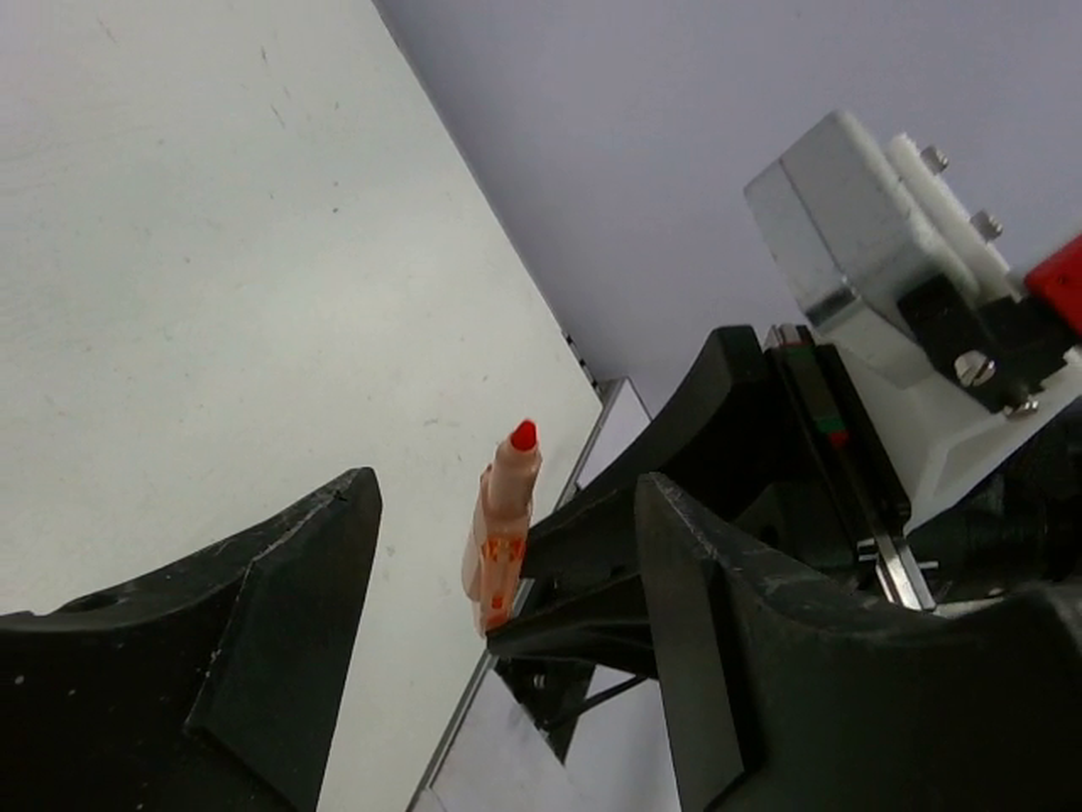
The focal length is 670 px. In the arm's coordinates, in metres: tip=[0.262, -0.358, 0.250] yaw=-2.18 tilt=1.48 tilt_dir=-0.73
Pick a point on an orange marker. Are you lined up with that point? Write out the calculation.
Orange marker: at (494, 557)
Going straight down, the gripper lands at: (504, 487)
Offset right in the image ≈ 0.022 m
Offset up in the image ≈ -0.007 m
Image right, in the arm's axes = (cos(yaw), sin(yaw)) = (cos(-2.18), sin(-2.18)) = (-0.572, -0.820)
Image up, in the arm's axes = (-sin(yaw), cos(yaw)) = (0.820, -0.572)
Move = offset right × image right + offset up × image up = 0.022 × (-0.572, -0.820) + (-0.007) × (0.820, -0.572) = (-0.018, -0.014) m
New position = tip + move = (0.262, -0.358) + (-0.018, -0.014) = (0.244, -0.372) m
Distance to move = √((-0.018)² + (-0.014)²) = 0.023 m
Lined up (within 0.02 m)? 0.023 ≥ 0.02, so no
